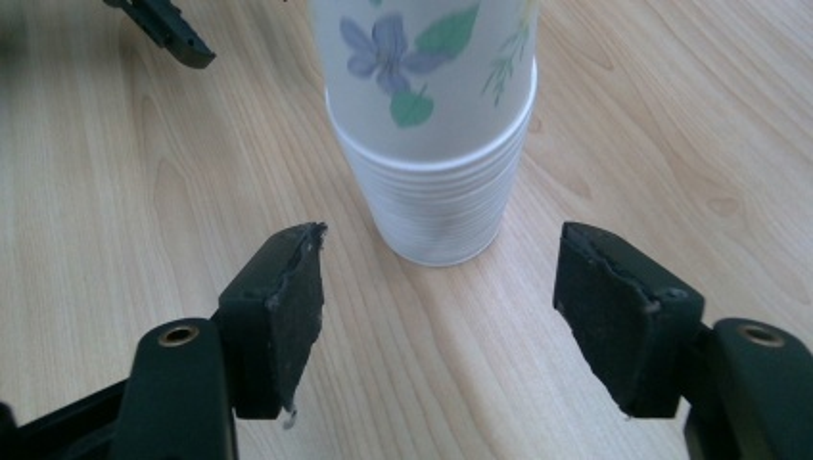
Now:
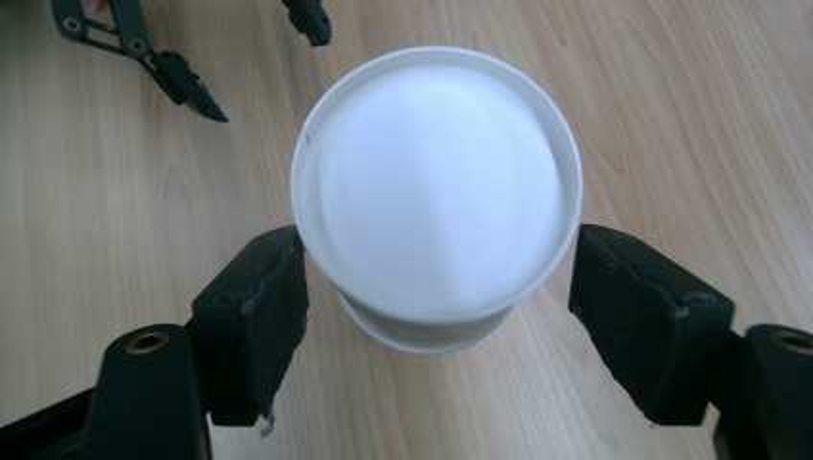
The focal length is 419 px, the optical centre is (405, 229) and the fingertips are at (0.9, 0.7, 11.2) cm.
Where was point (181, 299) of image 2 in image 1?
[183, 285]
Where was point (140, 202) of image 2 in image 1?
[133, 194]
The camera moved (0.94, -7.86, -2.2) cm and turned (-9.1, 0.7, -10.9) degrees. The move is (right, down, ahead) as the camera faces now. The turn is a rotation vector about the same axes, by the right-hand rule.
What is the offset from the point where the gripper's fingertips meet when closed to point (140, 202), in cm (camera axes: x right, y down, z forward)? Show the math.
Match in image 1: (133, 194)
Lens distortion: small
Corrected for the turn = (133, 194) rotated by (9.1, -0.7, 10.9) degrees = (134, 71)
Parallax in y = 71 − 202 = -131 px
Pixels from centre = 71 − 229 = -158 px
Depth = (focal length × move down − pixels from centre × move ahead) ÷ parallax = (419 × (-7.86) − (-158) × (-2.2)) ÷ (-131) = (-3293.34 − 347.6) ÷ (-131) = -3640.94 ÷ (-131) = 27.8 cm
Right of the camera ≈ -17.8 cm
Down from the camera ≈ -1.8 cm
From the fingertips = (right, down, depth) − fingertips = (-17.8, -1.8, 27.8) − (0.9, 0.7, 11.2) = (-18.7, -2.5, 16.6) cm
Between the fingers? no
